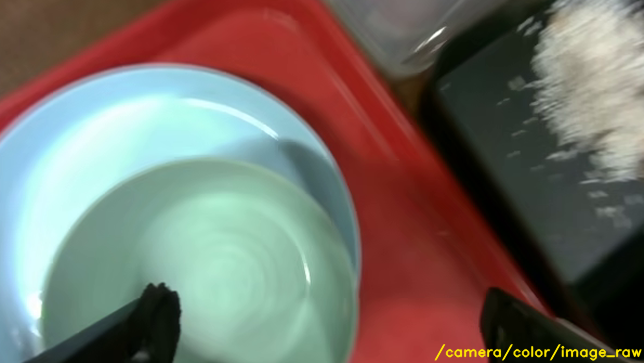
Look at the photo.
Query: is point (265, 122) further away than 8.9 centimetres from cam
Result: yep
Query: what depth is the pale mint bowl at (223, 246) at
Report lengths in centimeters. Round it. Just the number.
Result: 18
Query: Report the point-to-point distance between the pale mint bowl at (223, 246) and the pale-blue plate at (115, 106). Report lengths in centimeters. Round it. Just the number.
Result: 9
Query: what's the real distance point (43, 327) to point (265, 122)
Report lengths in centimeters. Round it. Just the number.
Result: 12
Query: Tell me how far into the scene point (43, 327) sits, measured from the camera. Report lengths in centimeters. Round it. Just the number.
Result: 13
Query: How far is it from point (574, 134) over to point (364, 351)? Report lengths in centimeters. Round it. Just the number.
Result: 18
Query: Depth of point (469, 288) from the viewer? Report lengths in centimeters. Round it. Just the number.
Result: 20
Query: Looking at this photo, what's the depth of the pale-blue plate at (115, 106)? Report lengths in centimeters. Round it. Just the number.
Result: 18
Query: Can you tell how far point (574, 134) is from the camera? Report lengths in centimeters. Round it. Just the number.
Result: 21
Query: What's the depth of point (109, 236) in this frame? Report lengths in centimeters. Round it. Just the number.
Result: 16
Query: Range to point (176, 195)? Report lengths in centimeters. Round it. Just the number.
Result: 18
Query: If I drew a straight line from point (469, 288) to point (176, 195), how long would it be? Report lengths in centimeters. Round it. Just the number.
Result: 17
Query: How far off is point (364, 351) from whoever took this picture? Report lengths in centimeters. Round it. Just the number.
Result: 19
